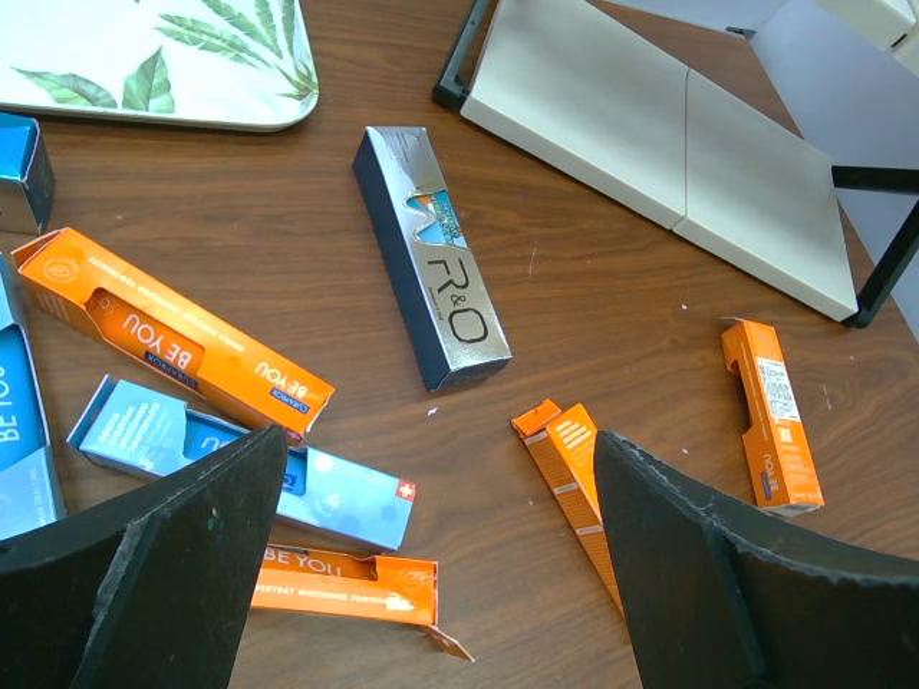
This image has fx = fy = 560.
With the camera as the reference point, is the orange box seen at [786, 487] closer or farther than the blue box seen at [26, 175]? Farther.
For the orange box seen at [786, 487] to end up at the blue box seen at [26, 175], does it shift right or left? Left.
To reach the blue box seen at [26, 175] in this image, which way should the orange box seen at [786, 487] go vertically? Up.
